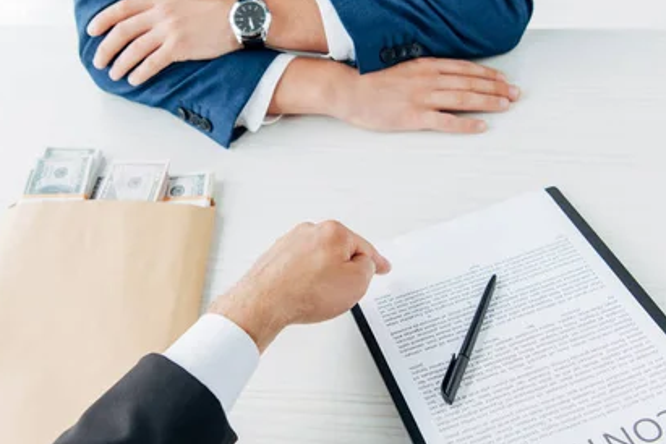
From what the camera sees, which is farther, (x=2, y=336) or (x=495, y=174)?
(x=495, y=174)

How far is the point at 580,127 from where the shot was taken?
3.01 feet

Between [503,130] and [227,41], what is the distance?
1.31 ft

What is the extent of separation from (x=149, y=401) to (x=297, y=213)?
1.10 feet

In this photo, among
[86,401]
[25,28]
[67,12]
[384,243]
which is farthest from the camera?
[67,12]

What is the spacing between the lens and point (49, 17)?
7.61ft

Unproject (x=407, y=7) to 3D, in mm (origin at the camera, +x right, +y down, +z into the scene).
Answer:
(103, -297, 970)

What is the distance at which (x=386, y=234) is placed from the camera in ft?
2.66

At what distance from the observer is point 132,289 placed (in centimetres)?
74

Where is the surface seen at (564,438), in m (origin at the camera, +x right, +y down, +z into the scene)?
(0.21, 0.19, 0.61)

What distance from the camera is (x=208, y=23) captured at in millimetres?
973

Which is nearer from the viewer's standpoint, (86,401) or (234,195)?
(86,401)

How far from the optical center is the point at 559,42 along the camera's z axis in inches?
41.0

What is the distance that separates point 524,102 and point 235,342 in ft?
1.80

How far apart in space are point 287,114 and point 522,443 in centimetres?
54

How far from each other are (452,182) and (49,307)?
496 millimetres

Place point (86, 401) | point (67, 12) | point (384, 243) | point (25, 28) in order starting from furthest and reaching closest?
point (67, 12) > point (25, 28) > point (384, 243) > point (86, 401)

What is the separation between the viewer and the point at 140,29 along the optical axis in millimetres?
974

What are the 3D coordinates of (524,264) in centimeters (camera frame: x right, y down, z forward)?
(21, 5, 75)

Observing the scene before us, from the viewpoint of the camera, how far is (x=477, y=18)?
980 millimetres

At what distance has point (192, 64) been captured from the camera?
3.16ft

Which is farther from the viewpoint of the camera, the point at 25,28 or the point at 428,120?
the point at 25,28

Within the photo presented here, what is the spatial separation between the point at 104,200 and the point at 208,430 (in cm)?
37
